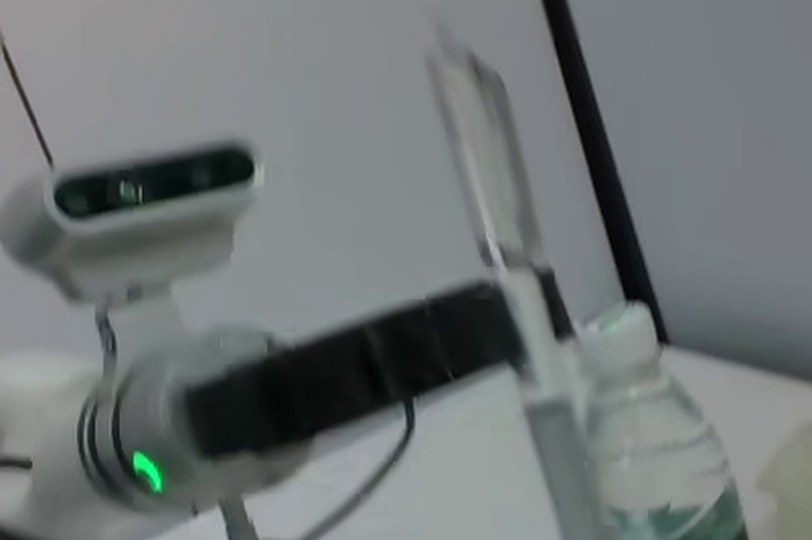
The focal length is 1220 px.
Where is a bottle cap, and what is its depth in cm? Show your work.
Location: (618, 342)
Endpoints: (584, 350), (653, 327)
Size in the image = √((653 - 584)² + (350 - 327)²) = 73 px
Actual size ≈ 2.8 cm
Depth = focal length · actual size / size in the image = 1220 · 2.8 / 73 = 46.8 cm
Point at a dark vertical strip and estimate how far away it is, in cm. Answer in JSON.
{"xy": [628, 259], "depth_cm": 102.7}
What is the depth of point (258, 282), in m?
0.926
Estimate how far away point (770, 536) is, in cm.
63.8
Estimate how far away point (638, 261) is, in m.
1.019
